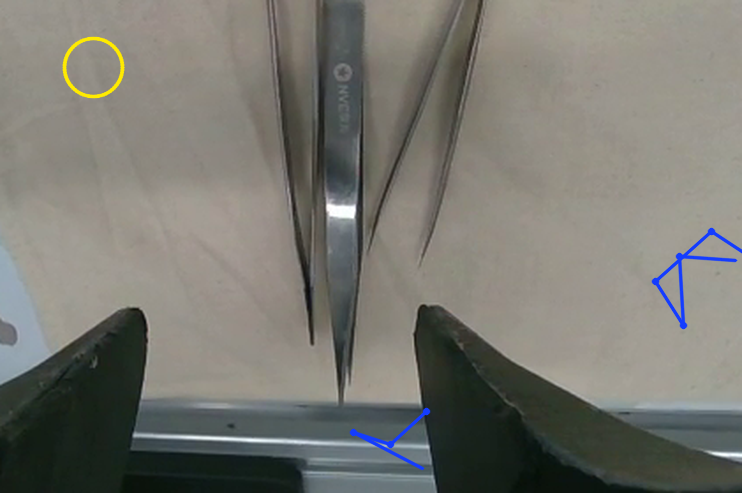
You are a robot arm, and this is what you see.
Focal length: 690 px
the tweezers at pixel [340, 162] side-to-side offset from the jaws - Right by 1.4 cm.
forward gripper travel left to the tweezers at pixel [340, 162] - 5.4 cm.
